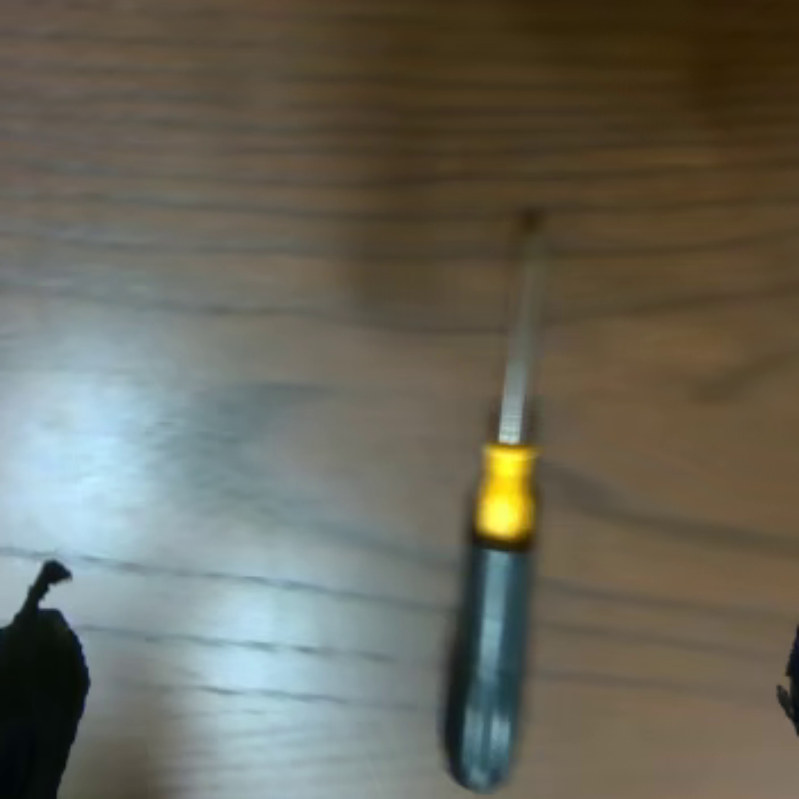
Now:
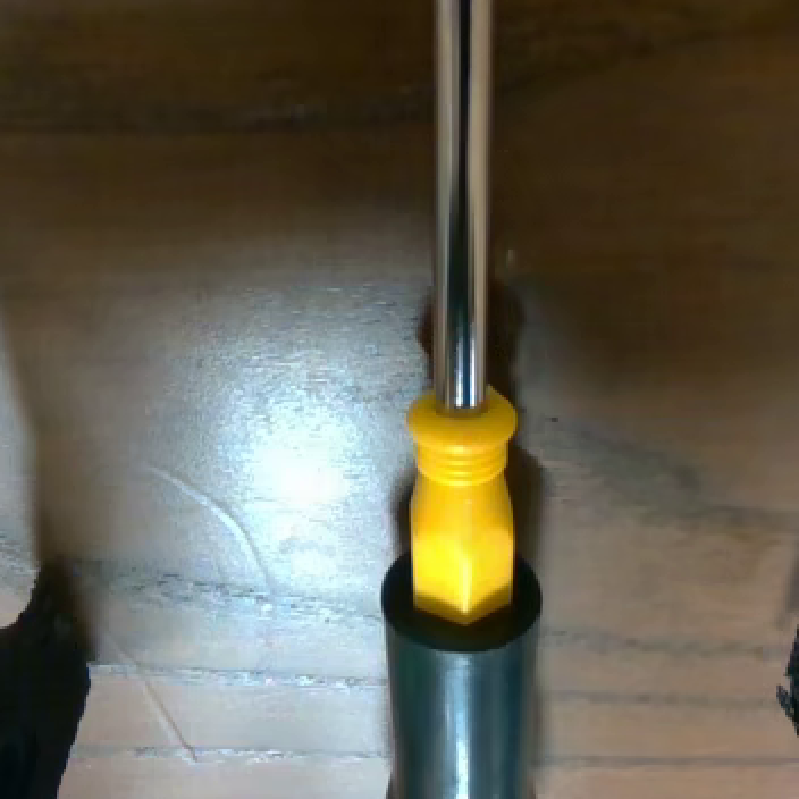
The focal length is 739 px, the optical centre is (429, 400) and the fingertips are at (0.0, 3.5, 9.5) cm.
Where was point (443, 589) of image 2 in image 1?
[496, 524]
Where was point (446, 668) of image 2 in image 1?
[495, 561]
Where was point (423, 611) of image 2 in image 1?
[484, 536]
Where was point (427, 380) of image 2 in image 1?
[487, 436]
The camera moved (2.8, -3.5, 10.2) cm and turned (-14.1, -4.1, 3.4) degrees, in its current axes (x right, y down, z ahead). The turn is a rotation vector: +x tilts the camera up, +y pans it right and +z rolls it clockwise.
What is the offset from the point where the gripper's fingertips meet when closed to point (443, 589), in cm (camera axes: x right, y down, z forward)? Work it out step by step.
In image 1: (496, 524)
Lens distortion: small
With the camera's turn undone = (496, 524) rotated by (14.1, 4.1, -3.4) degrees = (551, 335)
Disparity in y = 335 - 589 = -254 px
Pixels from centre = 335 - 400 = -65 px
Depth = (focal length × move down - pixels from centre × move ahead) / disparity = (739 × (-3.5) - (-65) × 10.2) / (-254) = (-2586.5 - (-663)) / (-254) = -1923.5 / (-254) = 7.6 cm
Right of the camera = (x - centre x) × depth / focal length = (443 - 429) × 7.6 / 739 = 0.1 cm
Down from the camera = (y - centre y) × depth / focal length = (589 - 400) × 7.6 / 739 = 1.9 cm
Offset = (right, down, depth) - fingertips = (0.1, 1.9, 7.6) - (0.0, 3.5, 9.5) = (0.1, -1.6, -1.9) cm
If I closed now, would that point be between the fingertips? no
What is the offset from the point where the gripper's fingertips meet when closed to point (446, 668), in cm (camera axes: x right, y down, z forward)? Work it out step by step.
In image 1: (495, 561)
Lens distortion: small
With the camera's turn undone = (495, 561) rotated by (14.1, 4.1, -3.4) degrees = (551, 372)
Disparity in y = 372 - 668 = -296 px
Pixels from centre = 372 - 400 = -28 px
Depth = (focal length × move down - pixels from centre × move ahead) / disparity = (739 × (-3.5) - (-28) × 10.2) / (-296) = (-2586.5 - (-285.6)) / (-296) = -2300.9 / (-296) = 7.8 cm
Right of the camera = (x - centre x) × depth / focal length = (446 - 429) × 7.8 / 739 = 0.2 cm
Down from the camera = (y - centre y) × depth / focal length = (668 - 400) × 7.8 / 739 = 2.8 cm
Offset = (right, down, depth) - fingertips = (0.2, 2.8, 7.8) - (0.0, 3.5, 9.5) = (0.2, -0.7, -1.7) cm
If I closed now, would that point be between the fingertips? maybe
